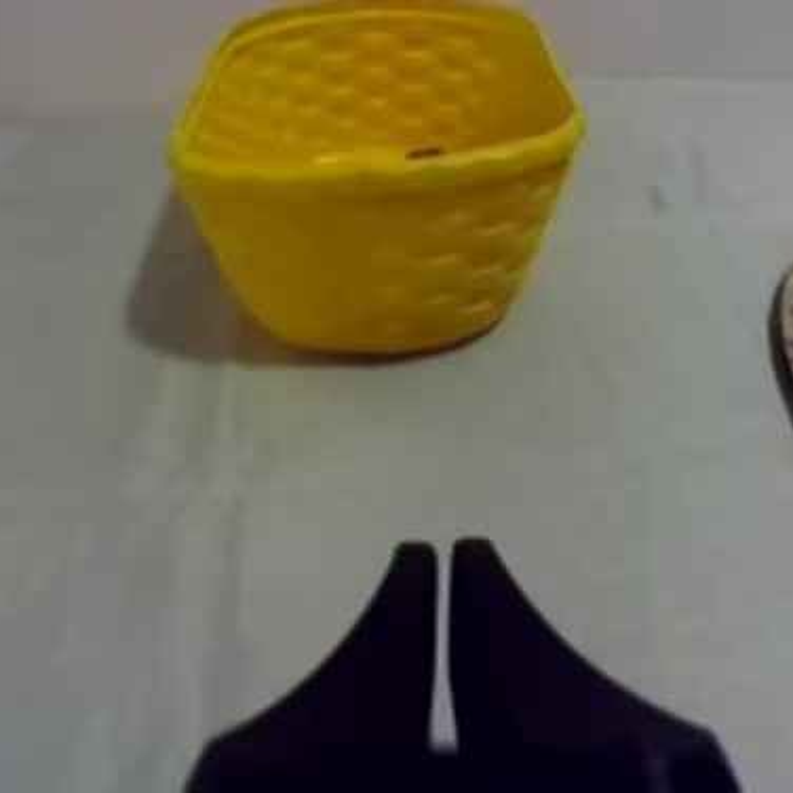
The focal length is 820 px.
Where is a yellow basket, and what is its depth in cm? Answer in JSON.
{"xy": [380, 127], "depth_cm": 53.7}
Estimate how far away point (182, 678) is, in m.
0.29
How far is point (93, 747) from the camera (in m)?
0.27
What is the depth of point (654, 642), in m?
0.29
